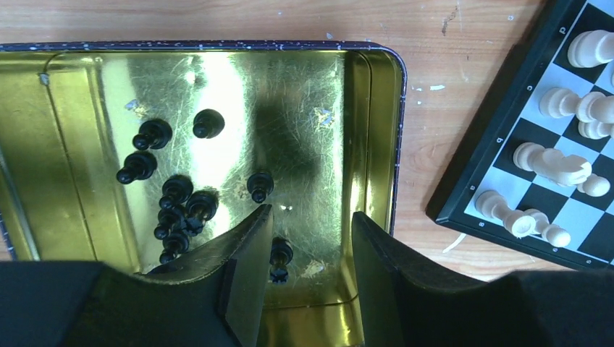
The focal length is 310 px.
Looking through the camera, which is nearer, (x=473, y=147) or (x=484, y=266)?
(x=473, y=147)

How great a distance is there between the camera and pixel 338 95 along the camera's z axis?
174 millimetres

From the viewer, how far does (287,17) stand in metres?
0.163

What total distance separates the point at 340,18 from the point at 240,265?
140 mm

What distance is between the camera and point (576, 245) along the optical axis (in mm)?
214

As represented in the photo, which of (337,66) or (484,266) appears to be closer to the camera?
(337,66)

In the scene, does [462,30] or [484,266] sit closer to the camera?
[462,30]

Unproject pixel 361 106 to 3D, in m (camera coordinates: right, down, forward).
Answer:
(0.028, -0.040, 0.177)

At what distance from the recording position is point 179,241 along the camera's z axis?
184 mm

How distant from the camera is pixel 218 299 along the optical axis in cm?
6.6

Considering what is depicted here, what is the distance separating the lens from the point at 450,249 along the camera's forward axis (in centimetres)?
22.4

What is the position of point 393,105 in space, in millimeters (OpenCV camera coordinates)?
(36, -31, 137)

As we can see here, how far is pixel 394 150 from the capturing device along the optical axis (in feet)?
0.448

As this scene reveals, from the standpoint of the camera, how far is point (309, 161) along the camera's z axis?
0.185m

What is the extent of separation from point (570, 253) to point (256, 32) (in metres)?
0.252

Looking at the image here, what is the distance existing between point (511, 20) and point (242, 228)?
186mm

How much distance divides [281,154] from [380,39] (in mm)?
84
